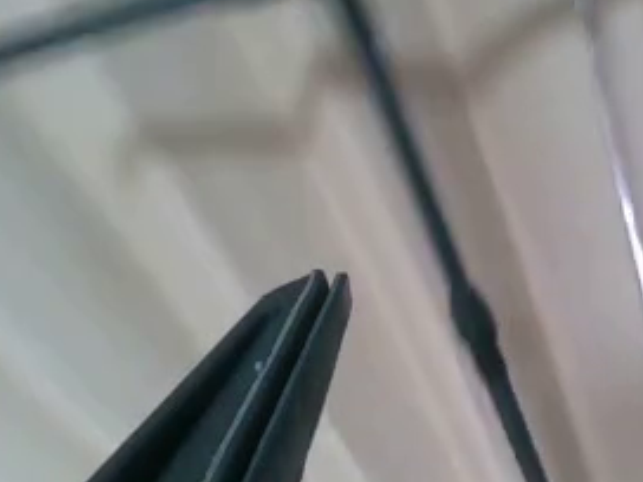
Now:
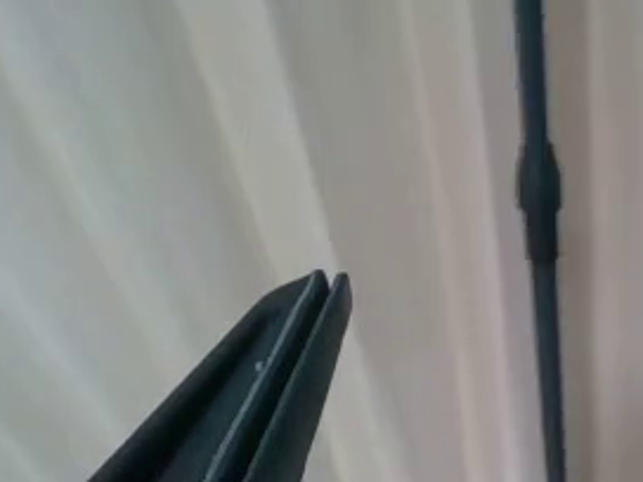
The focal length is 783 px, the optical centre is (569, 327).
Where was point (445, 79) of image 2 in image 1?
[367, 226]
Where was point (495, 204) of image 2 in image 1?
[441, 316]
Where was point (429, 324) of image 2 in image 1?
[412, 427]
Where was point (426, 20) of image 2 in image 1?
[337, 183]
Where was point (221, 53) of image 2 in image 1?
[163, 256]
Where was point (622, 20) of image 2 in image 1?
[508, 137]
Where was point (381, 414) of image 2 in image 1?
out of view
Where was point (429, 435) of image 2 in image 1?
out of view
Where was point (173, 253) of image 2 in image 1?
hidden
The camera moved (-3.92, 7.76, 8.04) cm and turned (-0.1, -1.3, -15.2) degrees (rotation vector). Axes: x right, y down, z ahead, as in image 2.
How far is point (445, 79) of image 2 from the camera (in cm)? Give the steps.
Same point in image 1: (367, 226)
Lens distortion: small
Corrected for the turn = (367, 226) rotated by (0.1, 1.3, 15.2) degrees = (419, 178)
Parallax in y = 178 - 79 = 99 px
Pixels from centre = 178 - 327 = -149 px
Depth = (focal length * move down - pixels from centre * move ahead) / parallax = (783 * 7.76 - (-149) * 8.04) / 99 = (6076.08 - (-1197.96)) / 99 = 7274.04 / 99 = 73.5 cm
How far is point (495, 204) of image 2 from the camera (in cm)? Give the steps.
Same point in image 1: (441, 316)
Lens distortion: small
Corrected for the turn = (441, 316) rotated by (0.1, 1.3, 15.2) degrees = (466, 284)
Parallax in y = 284 - 204 = 80 px
Pixels from centre = 284 - 327 = -43 px
Depth = (focal length * move down - pixels from centre * move ahead) / parallax = (783 * 7.76 - (-43) * 8.04) / 80 = (6076.08 - (-345.72)) / 80 = 6421.8 / 80 = 80.3 cm
